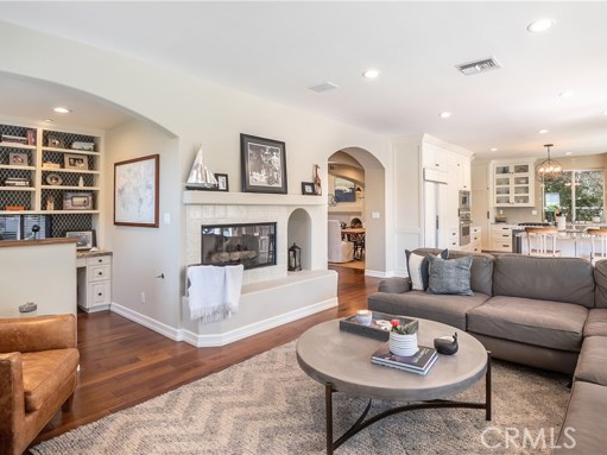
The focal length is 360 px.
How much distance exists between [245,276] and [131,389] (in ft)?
5.71

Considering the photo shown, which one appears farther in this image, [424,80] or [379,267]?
[379,267]

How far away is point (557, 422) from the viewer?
2023mm

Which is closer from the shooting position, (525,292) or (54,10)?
(54,10)

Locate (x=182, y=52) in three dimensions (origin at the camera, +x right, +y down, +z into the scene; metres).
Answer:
(-1.05, -1.53, 3.26)

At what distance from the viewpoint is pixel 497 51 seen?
9.86ft

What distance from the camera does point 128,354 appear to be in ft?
11.3

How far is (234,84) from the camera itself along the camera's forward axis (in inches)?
158

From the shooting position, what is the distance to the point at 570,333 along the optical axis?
236 centimetres

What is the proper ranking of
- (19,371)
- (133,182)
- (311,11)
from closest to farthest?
(19,371), (311,11), (133,182)

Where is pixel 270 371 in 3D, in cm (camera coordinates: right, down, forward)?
(-26, 116, 294)

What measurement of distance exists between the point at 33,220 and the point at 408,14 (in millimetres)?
5256

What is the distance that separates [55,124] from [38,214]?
1220 millimetres

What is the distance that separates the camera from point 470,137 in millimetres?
6548

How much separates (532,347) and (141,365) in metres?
3.16

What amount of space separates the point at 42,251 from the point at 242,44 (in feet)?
7.59

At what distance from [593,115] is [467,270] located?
371 cm

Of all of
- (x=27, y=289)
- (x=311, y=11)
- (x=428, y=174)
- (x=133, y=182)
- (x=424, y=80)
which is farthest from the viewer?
(x=428, y=174)

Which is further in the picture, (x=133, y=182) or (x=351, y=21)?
(x=133, y=182)

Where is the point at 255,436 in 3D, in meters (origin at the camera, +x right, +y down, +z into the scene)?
(-0.26, 1.20, 2.09)

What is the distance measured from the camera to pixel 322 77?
12.2ft

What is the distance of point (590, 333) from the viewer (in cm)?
229

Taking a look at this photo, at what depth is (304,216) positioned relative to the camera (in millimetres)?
5291
